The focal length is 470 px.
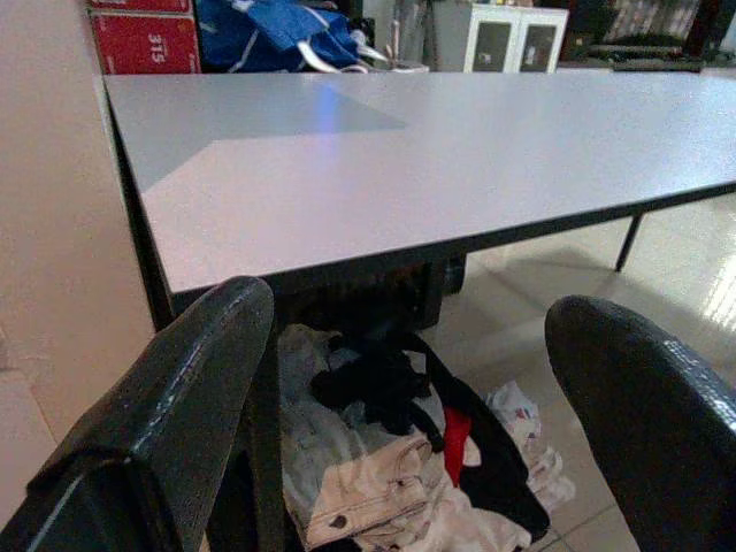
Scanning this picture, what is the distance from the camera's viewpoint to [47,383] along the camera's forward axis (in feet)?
1.108

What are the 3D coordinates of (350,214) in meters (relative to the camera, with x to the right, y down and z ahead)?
(-0.017, -0.042, 0.328)

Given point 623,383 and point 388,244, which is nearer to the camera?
point 623,383

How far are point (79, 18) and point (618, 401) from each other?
32.3cm

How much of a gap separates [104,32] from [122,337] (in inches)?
24.65

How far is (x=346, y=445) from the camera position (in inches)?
26.89

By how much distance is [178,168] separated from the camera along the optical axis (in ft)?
1.301

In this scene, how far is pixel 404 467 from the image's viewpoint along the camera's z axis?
2.159 ft

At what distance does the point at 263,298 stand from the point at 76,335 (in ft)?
0.982

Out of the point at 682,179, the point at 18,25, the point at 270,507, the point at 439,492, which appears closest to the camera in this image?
the point at 18,25

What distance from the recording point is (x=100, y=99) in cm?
28.2

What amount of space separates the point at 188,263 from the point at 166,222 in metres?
0.061

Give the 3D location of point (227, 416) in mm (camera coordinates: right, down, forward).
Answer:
(-25, 24, 79)

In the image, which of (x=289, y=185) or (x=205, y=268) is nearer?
(x=205, y=268)

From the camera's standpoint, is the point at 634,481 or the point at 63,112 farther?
the point at 63,112

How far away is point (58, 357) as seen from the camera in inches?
13.06

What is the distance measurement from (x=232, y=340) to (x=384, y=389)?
73.2cm

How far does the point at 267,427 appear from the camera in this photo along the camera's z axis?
1.195ft

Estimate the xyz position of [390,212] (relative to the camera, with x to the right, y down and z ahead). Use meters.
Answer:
(0.012, -0.044, 0.336)

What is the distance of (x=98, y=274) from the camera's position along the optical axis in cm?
31.8

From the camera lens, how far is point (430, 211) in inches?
13.50

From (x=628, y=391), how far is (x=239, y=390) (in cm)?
6.7

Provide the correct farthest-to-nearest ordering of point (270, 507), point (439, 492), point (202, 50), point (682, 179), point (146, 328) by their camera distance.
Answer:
point (202, 50), point (439, 492), point (682, 179), point (270, 507), point (146, 328)
